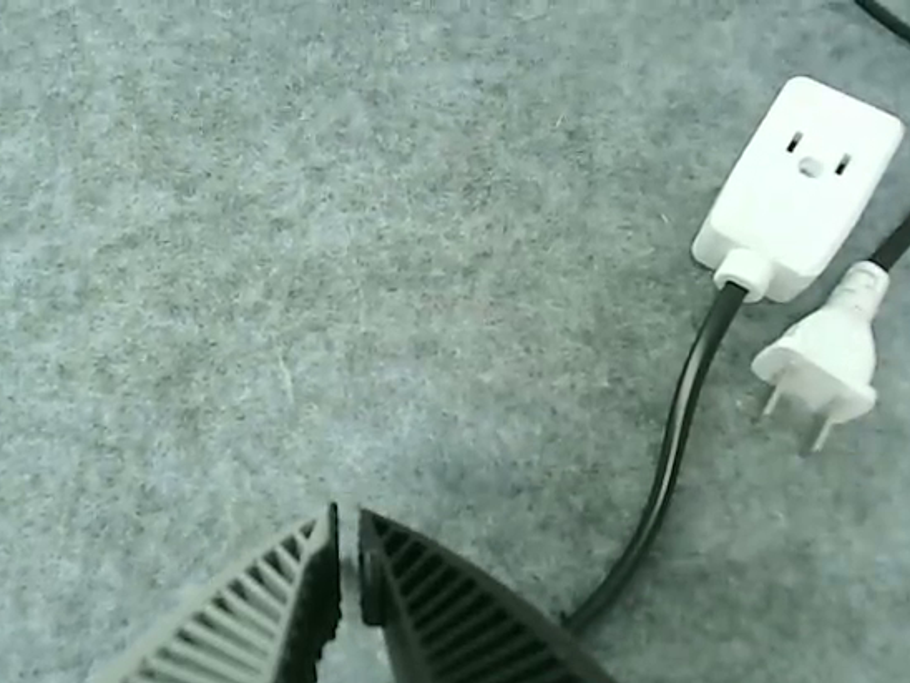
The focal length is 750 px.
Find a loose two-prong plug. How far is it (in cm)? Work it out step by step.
Pixel: (819, 363)
Edges: (801, 320), (876, 400)
Span in the image = sqrt((876 - 801)**2 + (400 - 320)**2) = 110 px
Real span ~ 2.4 cm
Distance = focal length * real span / span in the image = 750 * 2.4 / 110 = 16.4 cm
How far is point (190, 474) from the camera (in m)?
0.175
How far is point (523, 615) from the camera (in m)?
0.098
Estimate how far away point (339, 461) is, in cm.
17.5
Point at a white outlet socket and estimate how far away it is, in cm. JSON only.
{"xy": [799, 186], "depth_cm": 17.3}
